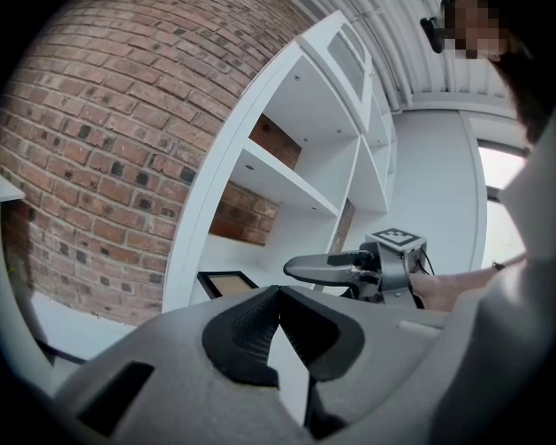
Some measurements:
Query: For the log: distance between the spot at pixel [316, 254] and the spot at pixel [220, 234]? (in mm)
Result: The estimated distance from the spot at pixel [220, 234] to the spot at pixel [316, 254] is 319 mm.
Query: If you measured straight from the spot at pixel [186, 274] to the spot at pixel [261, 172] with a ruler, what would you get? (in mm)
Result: The distance from the spot at pixel [186, 274] to the spot at pixel [261, 172] is 173 mm.
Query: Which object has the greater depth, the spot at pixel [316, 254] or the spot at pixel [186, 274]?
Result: In terms of distance to the camera, between the spot at pixel [316, 254] and the spot at pixel [186, 274] the larger belongs to the spot at pixel [316, 254].
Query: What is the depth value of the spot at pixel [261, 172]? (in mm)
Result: In camera coordinates, the spot at pixel [261, 172] has a depth of 199 mm.
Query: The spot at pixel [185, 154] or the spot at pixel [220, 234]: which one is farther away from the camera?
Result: When the spot at pixel [185, 154] and the spot at pixel [220, 234] are compared by camera distance, the farther is the spot at pixel [220, 234].
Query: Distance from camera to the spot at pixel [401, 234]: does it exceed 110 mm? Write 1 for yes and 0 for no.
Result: 1
